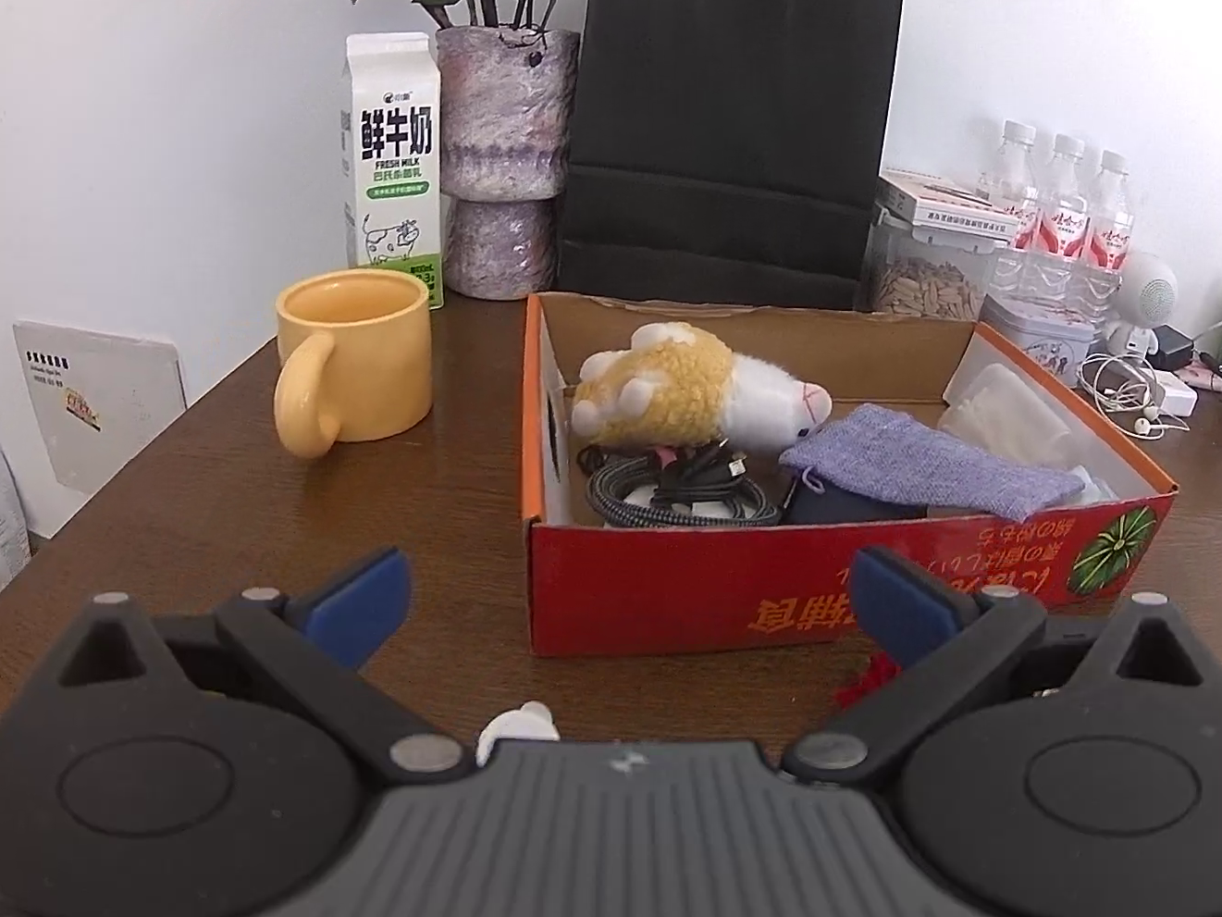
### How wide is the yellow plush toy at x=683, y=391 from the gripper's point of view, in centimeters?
5.6 cm.

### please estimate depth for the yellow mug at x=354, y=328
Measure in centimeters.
35.2 cm.

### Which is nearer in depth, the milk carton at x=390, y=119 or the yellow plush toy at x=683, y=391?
The yellow plush toy.

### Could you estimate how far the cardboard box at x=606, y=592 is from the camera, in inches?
9.6 in.

